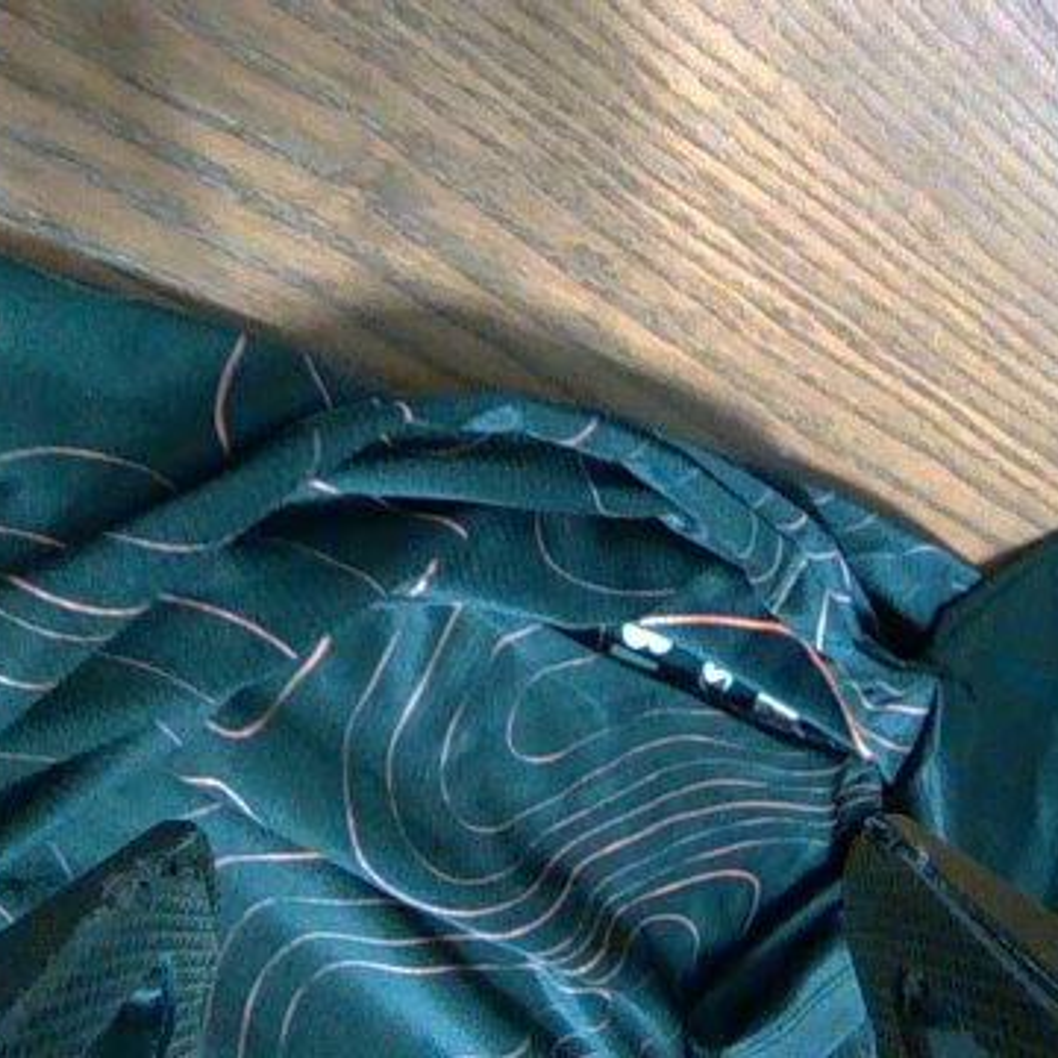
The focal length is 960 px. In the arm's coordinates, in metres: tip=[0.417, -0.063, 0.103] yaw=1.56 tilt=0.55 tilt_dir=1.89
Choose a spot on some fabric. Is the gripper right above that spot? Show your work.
Fabric: pixel (51, 583)
Where the gripper would land: (261, 579)
Error right in the image ~ -0.035 m
Error up in the image ~ 0.005 m
Image right, in the arm's axes = (cos(yaw), sin(yaw)) = (cos(1.56), sin(1.56)) = (0.011, 1.000)
Image up, in the arm's axes = (-sin(yaw), cos(yaw)) = (-1.000, 0.011)
Move = error right * image right + error up * image up = -0.035 * (0.011, 1.000) + 0.005 * (-1.000, 0.011) = (-0.005, -0.035) m
Target = tip + move = (0.417, -0.063) + (-0.005, -0.035) = (0.412, -0.098) m
Length of the move = sqrt((-0.005)**2 + (-0.035)**2) = 0.035 m
Lined up (within 0.02 m)? 0.035 >= 0.02, so no
